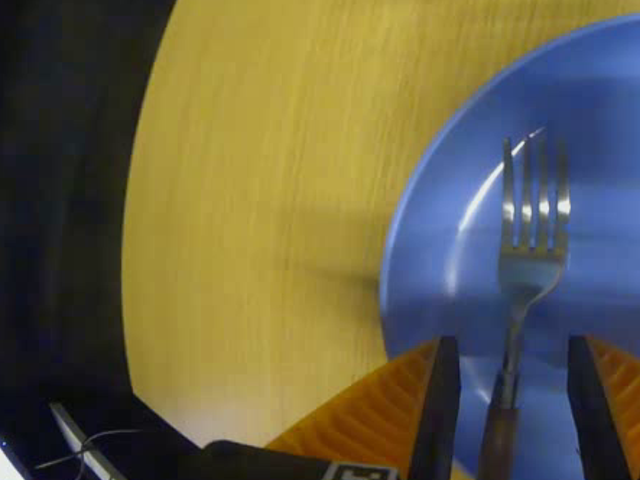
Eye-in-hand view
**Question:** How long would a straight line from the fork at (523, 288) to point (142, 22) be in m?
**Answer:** 0.743 m.

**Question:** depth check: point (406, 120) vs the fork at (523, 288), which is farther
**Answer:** Point (406, 120).

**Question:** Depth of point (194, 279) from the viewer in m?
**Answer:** 0.336 m.

